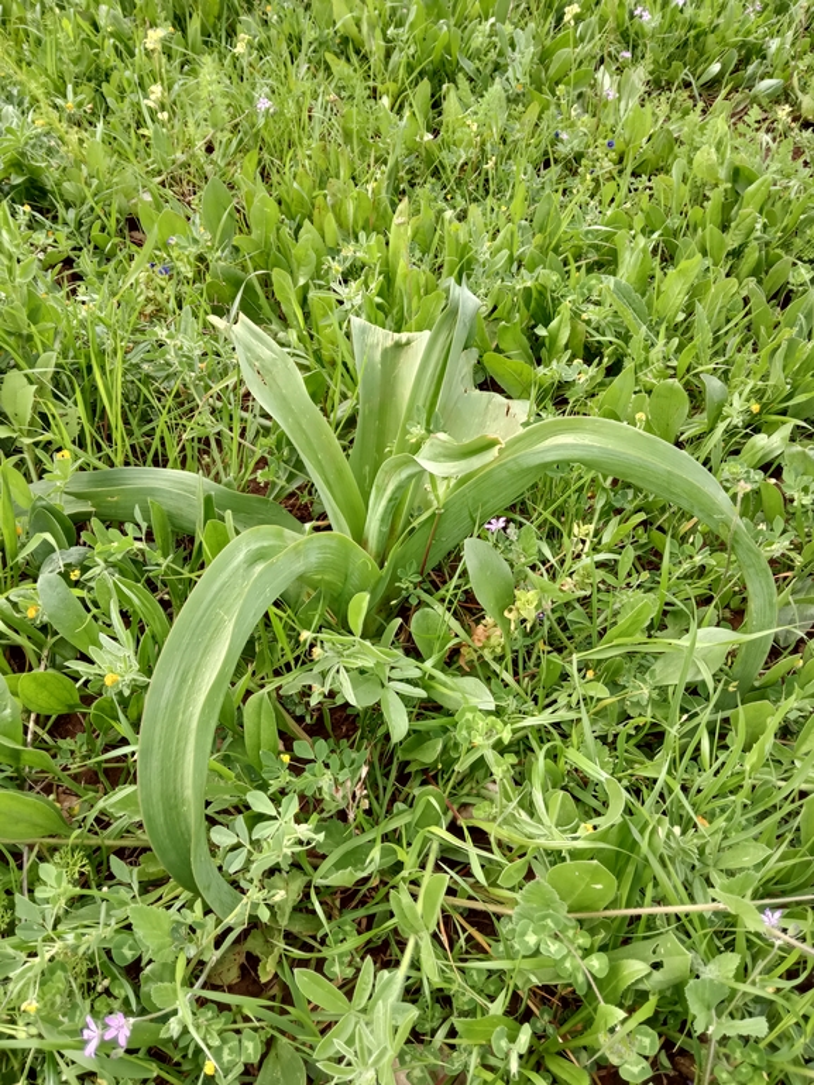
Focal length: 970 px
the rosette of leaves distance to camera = 0.640m
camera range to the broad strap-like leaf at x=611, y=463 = 0.590m
